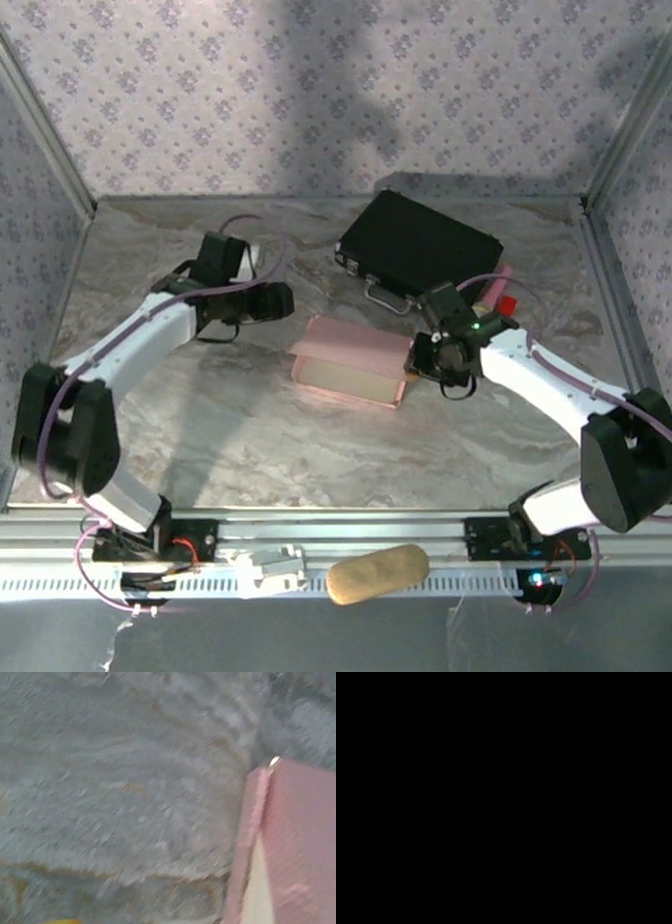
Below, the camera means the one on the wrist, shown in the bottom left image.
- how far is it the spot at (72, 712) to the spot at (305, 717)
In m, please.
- 0.152 meters.
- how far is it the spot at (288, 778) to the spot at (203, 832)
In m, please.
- 0.060 meters.
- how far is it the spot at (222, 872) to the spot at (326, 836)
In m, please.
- 0.069 meters.
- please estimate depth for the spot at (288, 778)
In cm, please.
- 20.7 centimeters.
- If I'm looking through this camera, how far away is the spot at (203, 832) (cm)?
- 23.2 centimeters.
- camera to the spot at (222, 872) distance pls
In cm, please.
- 23.4 centimeters.
